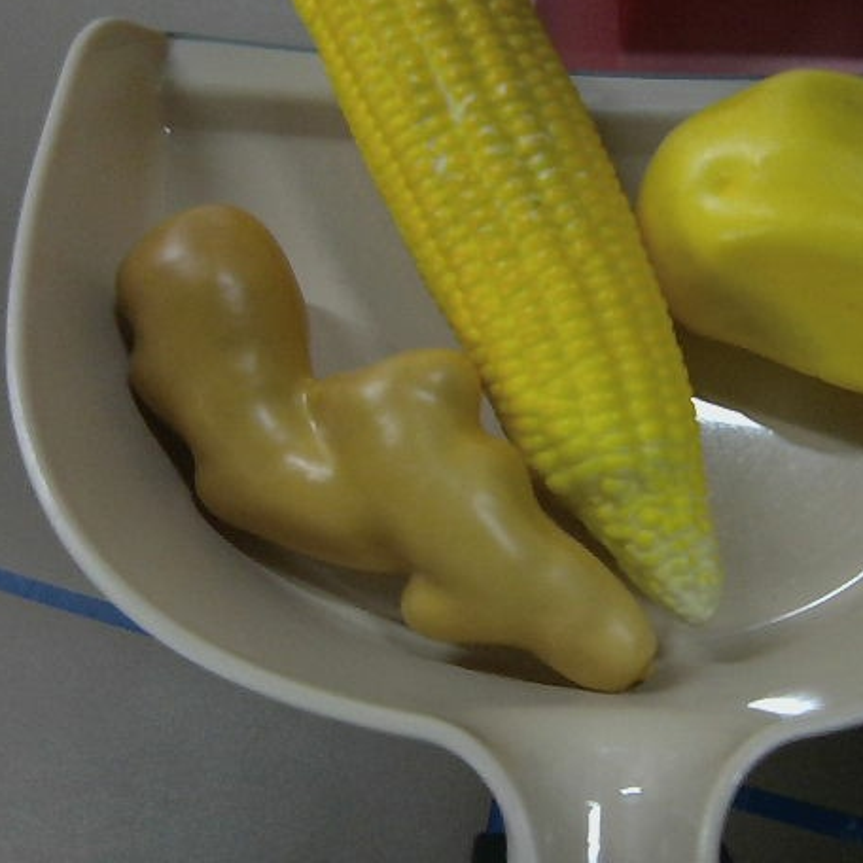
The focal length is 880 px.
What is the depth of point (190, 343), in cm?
17.5
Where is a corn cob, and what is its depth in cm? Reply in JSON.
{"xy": [472, 125], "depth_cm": 17.7}
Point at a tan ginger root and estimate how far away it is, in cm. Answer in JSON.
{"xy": [371, 466], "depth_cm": 16.4}
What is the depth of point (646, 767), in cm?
13.5
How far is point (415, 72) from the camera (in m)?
0.179
